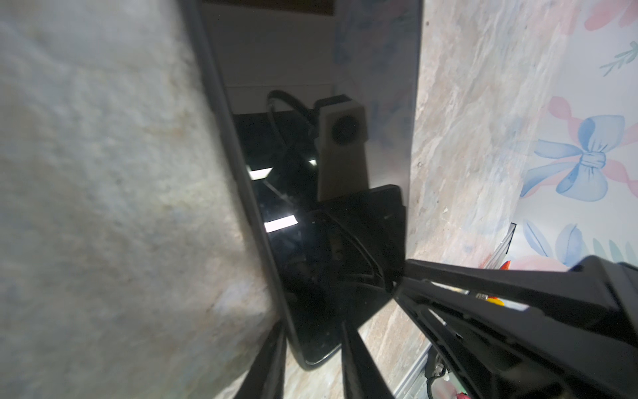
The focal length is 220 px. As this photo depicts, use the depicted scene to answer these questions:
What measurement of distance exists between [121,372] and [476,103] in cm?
23.8

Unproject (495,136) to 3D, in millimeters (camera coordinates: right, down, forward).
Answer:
(186, -65, 227)

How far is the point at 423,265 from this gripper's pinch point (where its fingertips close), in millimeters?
68

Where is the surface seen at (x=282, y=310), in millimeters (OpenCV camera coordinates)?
(-12, 39, 89)

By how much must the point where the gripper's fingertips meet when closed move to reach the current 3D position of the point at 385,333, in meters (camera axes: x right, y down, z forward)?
(0.058, 0.044, 0.082)

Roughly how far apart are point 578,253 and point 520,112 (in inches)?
15.48

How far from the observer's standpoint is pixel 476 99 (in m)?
0.168

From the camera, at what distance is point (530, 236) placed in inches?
19.63

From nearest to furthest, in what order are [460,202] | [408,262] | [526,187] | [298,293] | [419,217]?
[298,293] < [408,262] < [419,217] < [460,202] < [526,187]

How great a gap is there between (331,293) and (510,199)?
44.3cm

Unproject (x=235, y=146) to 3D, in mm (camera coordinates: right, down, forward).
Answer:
(-21, -15, 61)

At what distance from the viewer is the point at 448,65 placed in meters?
0.128

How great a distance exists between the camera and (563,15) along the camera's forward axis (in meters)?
0.266

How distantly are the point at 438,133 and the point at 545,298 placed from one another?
0.095m

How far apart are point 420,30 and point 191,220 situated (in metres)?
0.115

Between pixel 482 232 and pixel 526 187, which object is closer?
pixel 482 232

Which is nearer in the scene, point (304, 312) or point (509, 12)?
point (304, 312)

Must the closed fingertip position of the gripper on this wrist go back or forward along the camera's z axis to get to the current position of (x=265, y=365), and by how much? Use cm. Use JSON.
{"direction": "back", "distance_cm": 2.6}

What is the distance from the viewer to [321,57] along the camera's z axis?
0.066 m

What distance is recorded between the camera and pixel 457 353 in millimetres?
109

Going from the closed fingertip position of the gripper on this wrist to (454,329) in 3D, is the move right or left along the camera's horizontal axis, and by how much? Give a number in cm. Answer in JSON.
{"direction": "right", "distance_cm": 6.9}

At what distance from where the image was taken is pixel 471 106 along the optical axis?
16.5 centimetres

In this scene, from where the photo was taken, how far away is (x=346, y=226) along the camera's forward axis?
0.094m

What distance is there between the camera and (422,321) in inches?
4.61

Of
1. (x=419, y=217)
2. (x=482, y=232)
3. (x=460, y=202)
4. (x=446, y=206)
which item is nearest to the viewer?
(x=419, y=217)

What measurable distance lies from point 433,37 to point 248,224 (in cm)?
12.3

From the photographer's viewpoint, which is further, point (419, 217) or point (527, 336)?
point (419, 217)
